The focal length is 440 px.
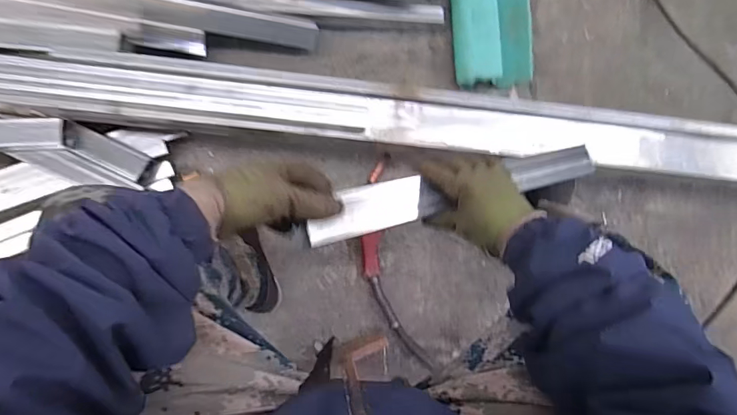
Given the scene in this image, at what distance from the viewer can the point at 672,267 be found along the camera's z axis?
3.114 ft

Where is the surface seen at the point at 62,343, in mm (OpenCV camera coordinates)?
(-192, 86, 296)

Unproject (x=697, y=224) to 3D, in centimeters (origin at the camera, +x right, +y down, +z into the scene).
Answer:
(74.7, 3.9, 94.1)

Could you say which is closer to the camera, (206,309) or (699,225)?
(206,309)

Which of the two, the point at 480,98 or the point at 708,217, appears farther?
the point at 708,217

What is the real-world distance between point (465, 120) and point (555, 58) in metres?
0.37

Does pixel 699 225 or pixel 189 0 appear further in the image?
pixel 699 225

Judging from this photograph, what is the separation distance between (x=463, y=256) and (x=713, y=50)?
2.413 feet

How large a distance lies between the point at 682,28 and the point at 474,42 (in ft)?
1.61

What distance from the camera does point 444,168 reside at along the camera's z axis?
530mm

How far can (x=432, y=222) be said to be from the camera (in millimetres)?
566

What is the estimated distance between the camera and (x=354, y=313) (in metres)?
0.90

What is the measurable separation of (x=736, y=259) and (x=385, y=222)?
3.032 feet

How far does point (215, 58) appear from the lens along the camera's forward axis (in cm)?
88.6

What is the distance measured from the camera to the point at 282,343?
34.32 inches

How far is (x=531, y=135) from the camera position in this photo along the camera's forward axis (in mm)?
779

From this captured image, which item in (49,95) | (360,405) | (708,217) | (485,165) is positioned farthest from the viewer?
(708,217)

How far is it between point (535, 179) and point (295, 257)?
48.9 cm

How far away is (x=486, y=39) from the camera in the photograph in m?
0.90

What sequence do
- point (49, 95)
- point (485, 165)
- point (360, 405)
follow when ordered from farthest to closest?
point (49, 95)
point (485, 165)
point (360, 405)

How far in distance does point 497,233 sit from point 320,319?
20.32 inches

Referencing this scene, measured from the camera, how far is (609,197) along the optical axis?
94.3cm

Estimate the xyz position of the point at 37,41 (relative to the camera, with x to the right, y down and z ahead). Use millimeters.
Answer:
(-518, -262, 741)
